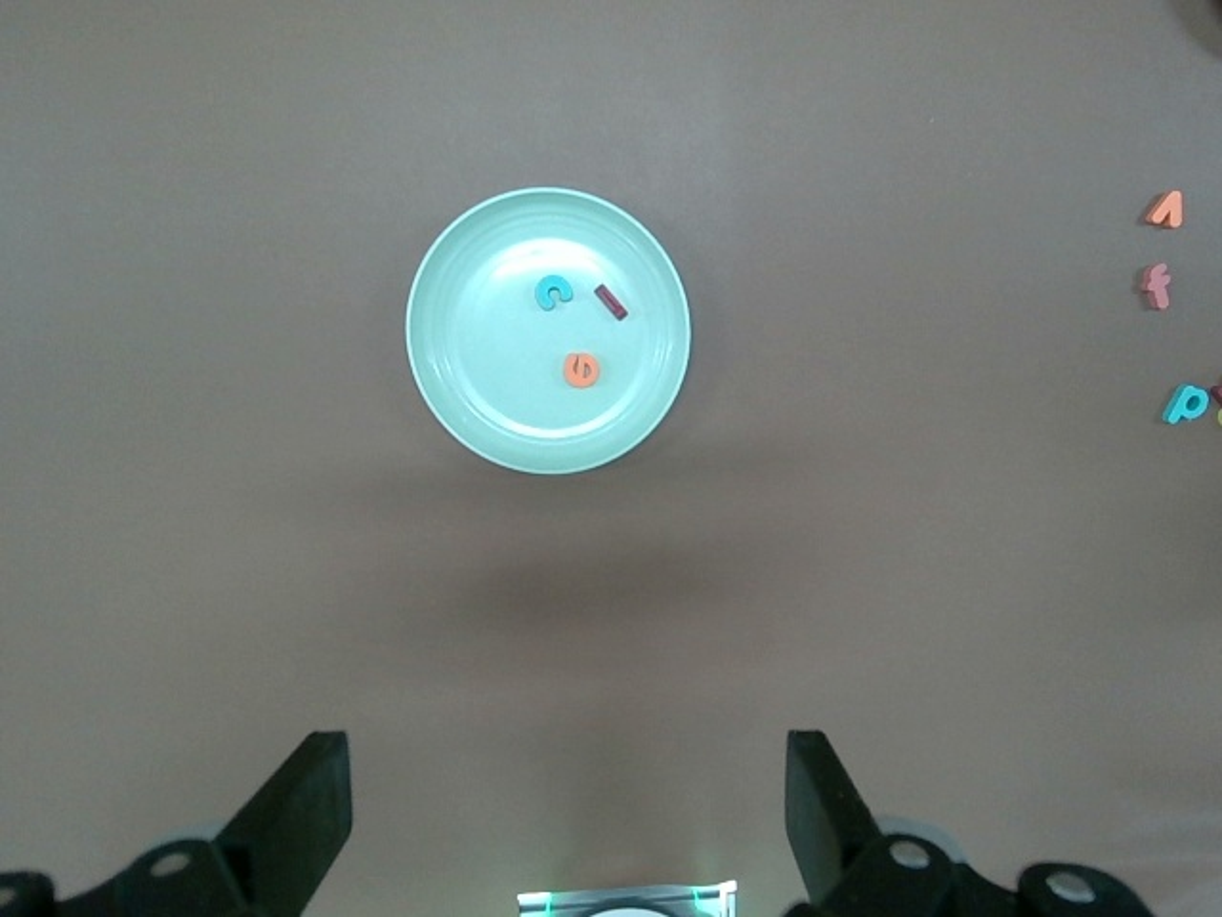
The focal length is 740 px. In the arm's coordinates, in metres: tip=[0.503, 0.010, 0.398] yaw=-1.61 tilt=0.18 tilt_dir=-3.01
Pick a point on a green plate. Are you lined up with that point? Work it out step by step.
Green plate: pixel (493, 342)
Spot straight below the gripper: (585, 413)
Error right in the picture ≈ -0.065 m
Error up in the picture ≈ 0.052 m
Picture right, in the arm's axes = (cos(yaw), sin(yaw)) = (cos(-1.61), sin(-1.61)) = (-0.039, -0.999)
Picture up, in the arm's axes = (-sin(yaw), cos(yaw)) = (0.999, -0.039)
Move = error right * picture right + error up * picture up = -0.065 * (-0.039, -0.999) + 0.052 * (0.999, -0.039) = (0.054, 0.063) m
Target = tip + move = (0.503, 0.010) + (0.054, 0.063) = (0.557, 0.073) m
Length of the move = sqrt(0.054^2 + 0.063^2) = 0.083 m
Lined up (within 0.02 m)? 0.083 >= 0.02, so no
